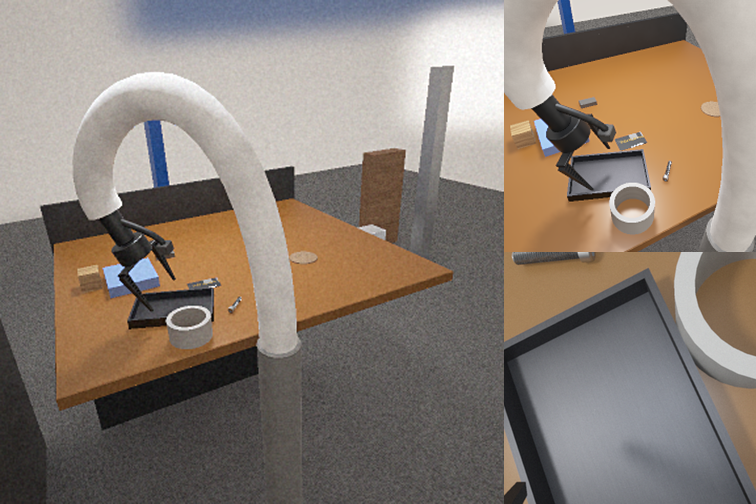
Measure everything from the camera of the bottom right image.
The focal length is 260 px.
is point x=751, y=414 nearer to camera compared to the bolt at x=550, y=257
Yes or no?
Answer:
Yes.
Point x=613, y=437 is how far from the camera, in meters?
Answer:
0.173 meters.
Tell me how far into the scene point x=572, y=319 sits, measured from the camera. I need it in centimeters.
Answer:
17.2 centimeters.
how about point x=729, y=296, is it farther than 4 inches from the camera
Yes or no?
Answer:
Yes.
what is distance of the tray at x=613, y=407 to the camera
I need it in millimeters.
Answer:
175 millimeters.
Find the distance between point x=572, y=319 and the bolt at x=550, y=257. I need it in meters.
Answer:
0.055 meters.
